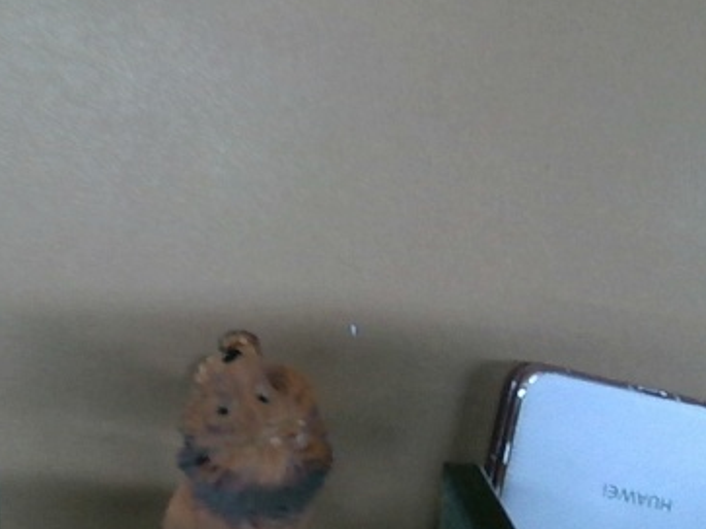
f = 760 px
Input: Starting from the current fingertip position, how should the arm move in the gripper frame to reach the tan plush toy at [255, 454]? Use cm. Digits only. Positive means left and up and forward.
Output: (-0.8, 0.9, -0.7)
